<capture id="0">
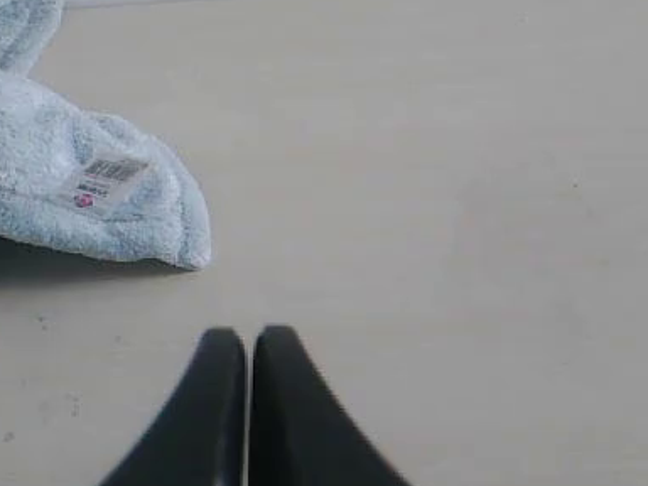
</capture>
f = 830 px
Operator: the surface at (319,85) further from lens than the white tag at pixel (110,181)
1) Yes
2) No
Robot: 1
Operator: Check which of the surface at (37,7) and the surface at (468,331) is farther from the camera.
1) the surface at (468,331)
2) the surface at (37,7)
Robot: 2
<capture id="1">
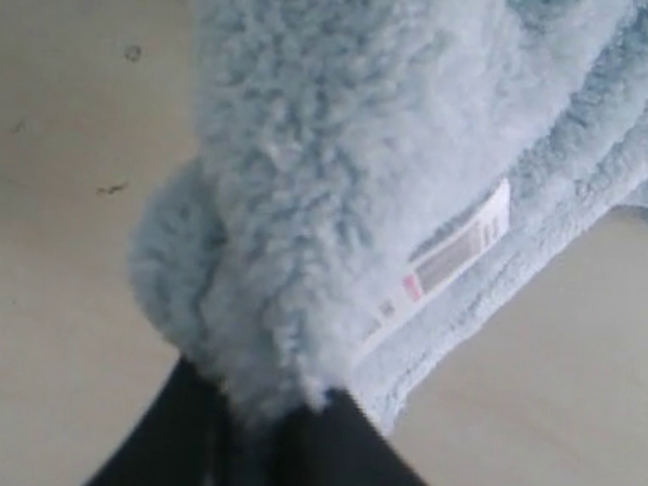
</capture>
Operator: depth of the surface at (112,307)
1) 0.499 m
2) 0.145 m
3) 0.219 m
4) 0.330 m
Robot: 3
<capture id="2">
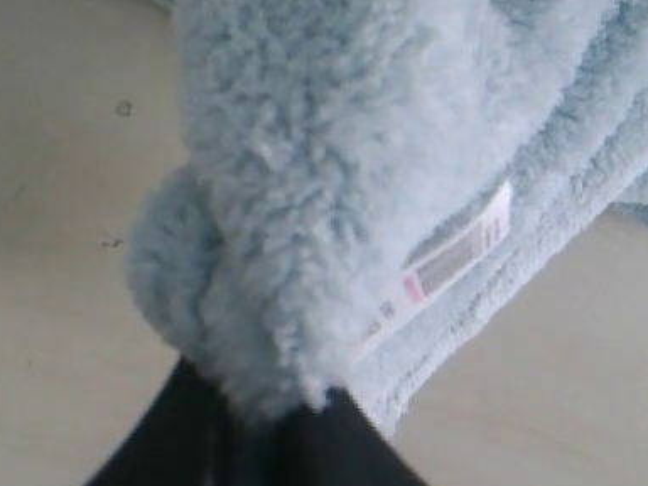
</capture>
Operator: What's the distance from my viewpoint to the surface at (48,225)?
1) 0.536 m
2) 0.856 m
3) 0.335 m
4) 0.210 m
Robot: 4
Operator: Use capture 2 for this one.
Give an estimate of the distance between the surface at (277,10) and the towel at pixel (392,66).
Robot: 0.017 m
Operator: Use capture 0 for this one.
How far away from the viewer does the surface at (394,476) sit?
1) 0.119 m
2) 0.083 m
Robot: 2
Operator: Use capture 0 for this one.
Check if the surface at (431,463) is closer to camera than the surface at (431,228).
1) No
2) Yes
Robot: 2
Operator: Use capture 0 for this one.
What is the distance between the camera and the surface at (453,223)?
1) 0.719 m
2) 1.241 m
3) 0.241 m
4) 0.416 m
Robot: 4
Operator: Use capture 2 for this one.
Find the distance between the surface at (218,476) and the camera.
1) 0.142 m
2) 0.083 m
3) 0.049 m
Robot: 2
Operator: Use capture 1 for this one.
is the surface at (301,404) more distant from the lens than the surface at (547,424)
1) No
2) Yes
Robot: 1
